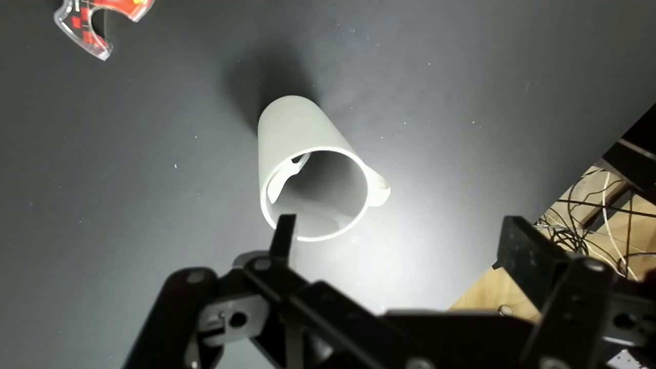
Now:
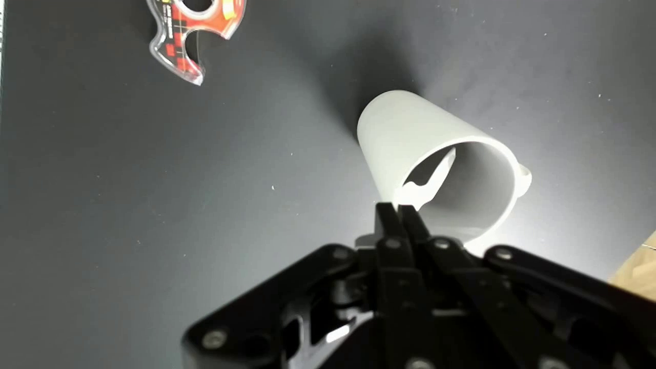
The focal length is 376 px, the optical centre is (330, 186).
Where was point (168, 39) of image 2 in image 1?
[74, 11]
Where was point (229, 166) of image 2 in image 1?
[131, 142]
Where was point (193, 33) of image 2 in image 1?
[101, 10]
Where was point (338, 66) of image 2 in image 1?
[245, 63]
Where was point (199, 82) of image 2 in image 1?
[104, 57]
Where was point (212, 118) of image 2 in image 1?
[117, 93]
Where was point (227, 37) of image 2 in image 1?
[135, 20]
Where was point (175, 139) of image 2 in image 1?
[76, 109]
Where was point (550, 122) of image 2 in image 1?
[430, 139]
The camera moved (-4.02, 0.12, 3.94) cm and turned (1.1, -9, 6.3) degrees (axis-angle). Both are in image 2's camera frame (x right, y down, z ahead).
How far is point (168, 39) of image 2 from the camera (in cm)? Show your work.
Match in image 1: (74, 11)
Lens distortion: small
Corrected for the turn = (74, 11) rotated by (-1.1, 9, -6.3) degrees = (139, 58)
Disparity in x = 139 − 168 = -29 px
Pixels from centre = 139 − 330 = -191 px
Depth = (focal length × move right − pixels from centre × move ahead) / disparity = (376 × (-4.02) − (-191) × 3.94) / (-29) = (-1511.52 − (-752.54)) / (-29) = -758.98 / (-29) = 26.2 cm
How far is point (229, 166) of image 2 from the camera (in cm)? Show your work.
Match in image 1: (131, 142)
Lens distortion: small
Corrected for the turn = (131, 142) rotated by (-1.1, 9, -6.3) degrees = (199, 169)
Disparity in x = 199 − 229 = -30 px
Pixels from centre = 199 − 330 = -131 px
Depth = (focal length × move right − pixels from centre × move ahead) / disparity = (376 × (-4.02) − (-131) × 3.94) / (-30) = (-1511.52 − (-516.14)) / (-30) = -995.38 / (-30) = 33.2 cm
